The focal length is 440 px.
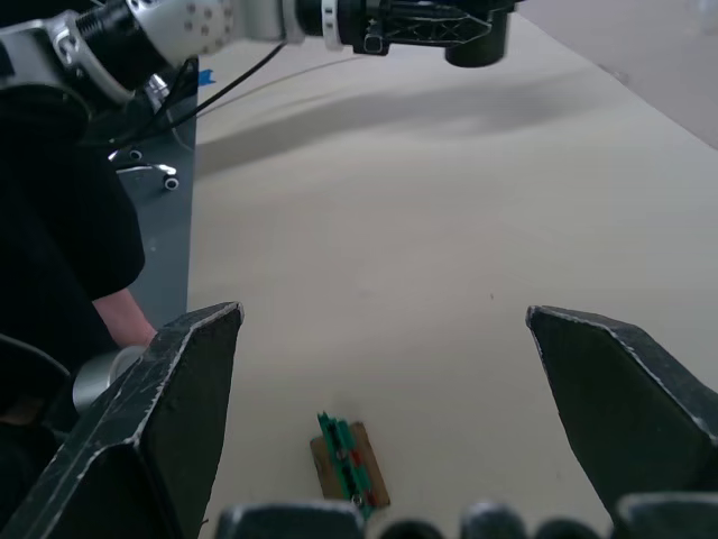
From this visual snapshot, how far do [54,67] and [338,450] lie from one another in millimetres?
309

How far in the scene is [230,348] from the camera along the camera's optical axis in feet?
0.319

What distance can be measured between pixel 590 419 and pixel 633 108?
36.0 centimetres

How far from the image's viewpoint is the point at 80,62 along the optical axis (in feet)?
0.971

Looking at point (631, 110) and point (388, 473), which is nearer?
point (388, 473)

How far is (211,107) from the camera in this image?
1.464ft

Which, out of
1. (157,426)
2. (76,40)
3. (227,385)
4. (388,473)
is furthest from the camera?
(76,40)

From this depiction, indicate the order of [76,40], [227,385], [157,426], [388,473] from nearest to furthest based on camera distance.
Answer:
[157,426] → [227,385] → [388,473] → [76,40]

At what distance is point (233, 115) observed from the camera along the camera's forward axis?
0.430 m

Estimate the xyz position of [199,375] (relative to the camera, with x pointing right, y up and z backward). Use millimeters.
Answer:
(-28, -19, -76)

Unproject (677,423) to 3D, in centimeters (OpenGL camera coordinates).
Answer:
(4.5, -2.2, -6.1)

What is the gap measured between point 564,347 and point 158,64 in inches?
13.22

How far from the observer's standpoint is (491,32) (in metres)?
0.317

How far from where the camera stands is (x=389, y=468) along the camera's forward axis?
0.194 metres

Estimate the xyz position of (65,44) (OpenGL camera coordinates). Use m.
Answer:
(-0.197, 0.150, -0.292)

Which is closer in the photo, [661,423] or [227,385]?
[661,423]

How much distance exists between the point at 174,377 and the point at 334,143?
333mm

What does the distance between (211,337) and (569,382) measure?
71 mm

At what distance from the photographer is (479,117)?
1.212 feet

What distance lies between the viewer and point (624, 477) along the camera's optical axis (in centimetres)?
7.2

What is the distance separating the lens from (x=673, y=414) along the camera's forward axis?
62 millimetres
